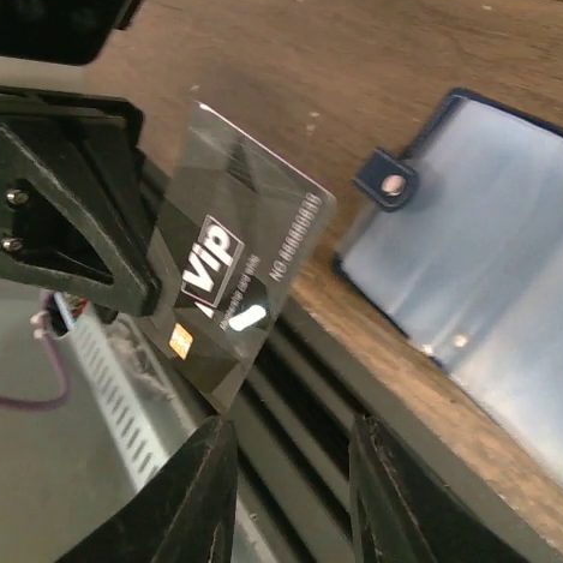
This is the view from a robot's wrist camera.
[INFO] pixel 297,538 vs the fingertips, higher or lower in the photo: lower
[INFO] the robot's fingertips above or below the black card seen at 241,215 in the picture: below
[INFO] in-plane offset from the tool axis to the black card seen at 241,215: 1.5 centimeters to the left, 3.0 centimeters up
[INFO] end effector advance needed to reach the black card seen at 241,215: 5.6 centimeters
